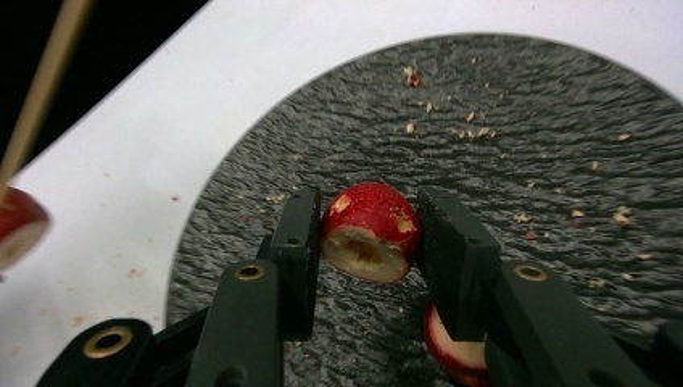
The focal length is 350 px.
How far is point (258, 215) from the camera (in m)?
0.18
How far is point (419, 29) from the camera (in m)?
0.23
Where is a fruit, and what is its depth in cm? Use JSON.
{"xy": [371, 223], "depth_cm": 9.4}
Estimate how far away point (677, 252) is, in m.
0.10
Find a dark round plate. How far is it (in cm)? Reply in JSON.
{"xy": [582, 153], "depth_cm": 12.5}
